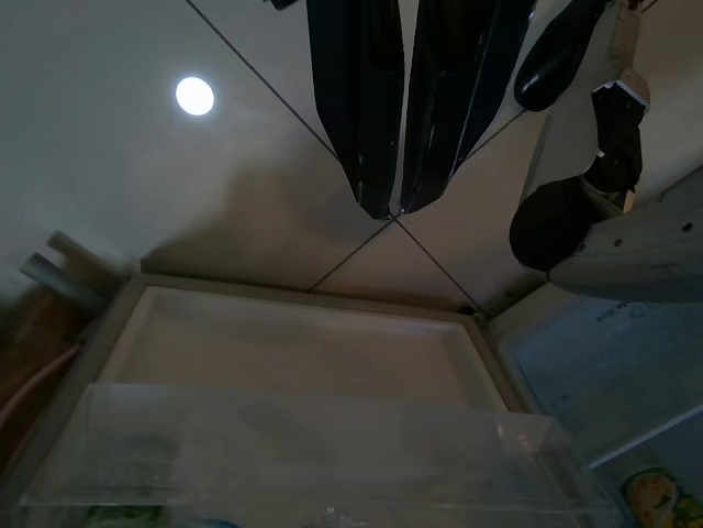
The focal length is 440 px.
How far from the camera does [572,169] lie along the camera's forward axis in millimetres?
382

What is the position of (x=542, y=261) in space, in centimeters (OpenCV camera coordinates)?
(15.6, -0.8, 35.8)

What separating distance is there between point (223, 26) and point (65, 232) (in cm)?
36.4

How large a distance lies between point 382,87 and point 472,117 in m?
0.017

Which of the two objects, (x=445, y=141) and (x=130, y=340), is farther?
(x=130, y=340)

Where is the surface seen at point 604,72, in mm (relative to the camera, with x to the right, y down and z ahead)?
(254, -201, 436)

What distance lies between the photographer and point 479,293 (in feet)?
2.510

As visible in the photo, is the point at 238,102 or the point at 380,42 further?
the point at 238,102

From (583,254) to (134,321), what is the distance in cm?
51.6

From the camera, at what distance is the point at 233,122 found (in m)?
0.594

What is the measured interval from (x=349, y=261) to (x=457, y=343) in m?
0.225

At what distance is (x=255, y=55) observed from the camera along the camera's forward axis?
0.553m

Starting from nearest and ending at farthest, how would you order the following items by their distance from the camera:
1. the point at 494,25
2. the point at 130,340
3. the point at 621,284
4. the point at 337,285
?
the point at 494,25 < the point at 621,284 < the point at 130,340 < the point at 337,285

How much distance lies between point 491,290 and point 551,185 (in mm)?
407

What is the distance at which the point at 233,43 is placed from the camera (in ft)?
1.784

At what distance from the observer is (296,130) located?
605mm

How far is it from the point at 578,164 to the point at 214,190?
1.542ft

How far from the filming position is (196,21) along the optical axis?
1.716 ft

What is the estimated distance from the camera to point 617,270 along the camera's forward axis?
309mm

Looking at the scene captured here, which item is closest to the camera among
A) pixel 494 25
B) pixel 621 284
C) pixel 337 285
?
pixel 494 25

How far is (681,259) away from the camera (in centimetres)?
27.2

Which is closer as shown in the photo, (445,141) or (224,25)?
(445,141)

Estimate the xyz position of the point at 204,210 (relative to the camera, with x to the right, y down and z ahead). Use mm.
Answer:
(-217, -89, 637)
